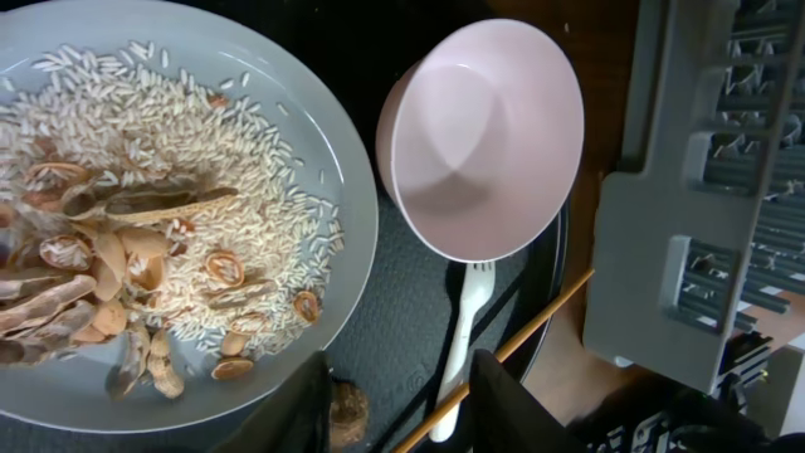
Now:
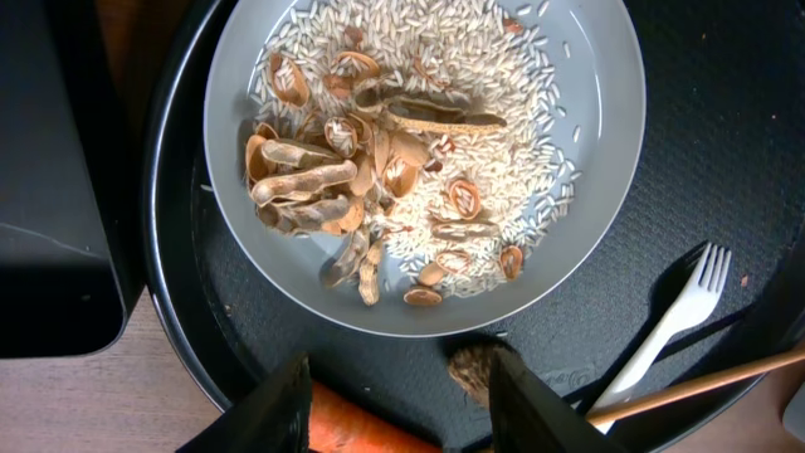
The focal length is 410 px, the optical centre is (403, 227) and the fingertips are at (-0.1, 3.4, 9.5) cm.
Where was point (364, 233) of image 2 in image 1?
[135, 330]
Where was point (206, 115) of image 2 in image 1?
out of view
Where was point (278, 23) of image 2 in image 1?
out of view
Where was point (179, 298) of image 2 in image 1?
out of view
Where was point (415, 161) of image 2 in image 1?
[153, 252]
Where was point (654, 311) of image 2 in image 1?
[453, 301]
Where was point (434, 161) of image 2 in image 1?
[178, 245]
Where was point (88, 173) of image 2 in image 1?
out of view
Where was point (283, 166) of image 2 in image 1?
[3, 301]
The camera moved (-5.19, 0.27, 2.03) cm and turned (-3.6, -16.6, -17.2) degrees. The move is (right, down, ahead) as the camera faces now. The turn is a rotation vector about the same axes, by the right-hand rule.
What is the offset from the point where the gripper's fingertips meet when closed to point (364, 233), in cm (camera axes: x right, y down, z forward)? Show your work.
In image 1: (135, 330)
Lens distortion: small
Corrected for the turn = (135, 330) rotated by (3.6, 16.6, 17.2) degrees = (269, 236)
Parallax in x = 269 - 364 = -95 px
Pixels from centre = 269 - 403 = -134 px
Depth = (focal length * move right - pixels from centre * move ahead) / parallax = (410 * (-5.19) - (-134) * 2.03) / (-95) = (-2127.9 - (-272.02)) / (-95) = -1855.88 / (-95) = 19.5 cm
Right of the camera = (x - centre x) * depth / focal length = (364 - 403) * 19.5 / 410 = -1.9 cm
Down from the camera = (y - centre y) * depth / focal length = (233 - 227) * 19.5 / 410 = 0.3 cm
From the fingertips = (right, down, depth) - fingertips = (-1.9, 0.3, 19.5) - (-0.1, 3.4, 9.5) = (-1.8, -3.1, 10.0) cm
Would closing now pinch that exact spot? no
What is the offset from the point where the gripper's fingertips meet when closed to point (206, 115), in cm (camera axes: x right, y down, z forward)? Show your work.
In image 1: out of view, so can't triangulate
Depth ~ 16.1 cm
Right of the camera = (x - centre x) * depth / focal length = (206 - 403) * 16.1 / 410 = -7.7 cm
Down from the camera = (y - centre y) * depth / focal length = (115 - 227) * 16.1 / 410 = -4.4 cm
From the fingertips = (right, down, depth) - fingertips = (-7.7, -4.4, 16.1) - (-0.1, 3.4, 9.5) = (-7.6, -7.8, 6.6) cm
Would closing now pinch that exact spot? no
